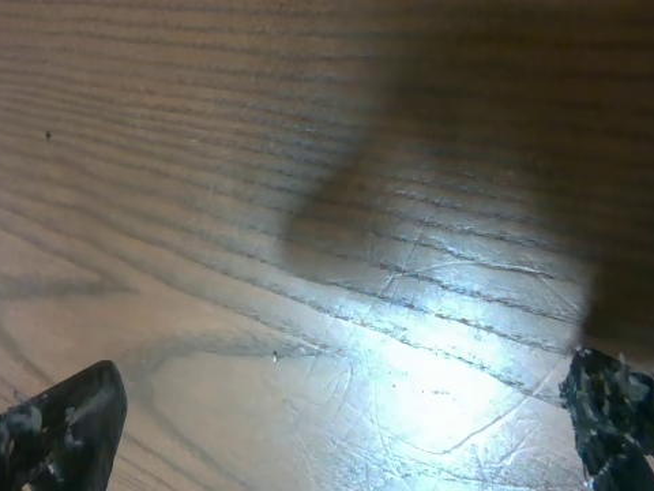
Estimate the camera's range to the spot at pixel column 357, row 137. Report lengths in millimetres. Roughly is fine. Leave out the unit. 109
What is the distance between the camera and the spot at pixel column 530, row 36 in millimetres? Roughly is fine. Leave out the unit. 87
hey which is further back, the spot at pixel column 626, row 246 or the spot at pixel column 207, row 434 spot at pixel column 207, row 434
